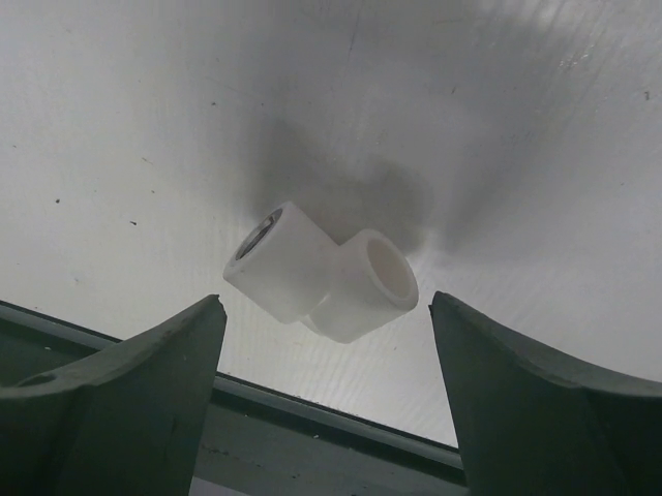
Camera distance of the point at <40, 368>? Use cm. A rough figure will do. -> 29 centimetres
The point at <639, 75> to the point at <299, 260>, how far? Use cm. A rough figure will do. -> 11 centimetres
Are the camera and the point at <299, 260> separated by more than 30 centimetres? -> No
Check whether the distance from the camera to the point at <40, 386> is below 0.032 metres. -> No
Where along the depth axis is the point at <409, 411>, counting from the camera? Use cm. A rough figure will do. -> 23 centimetres
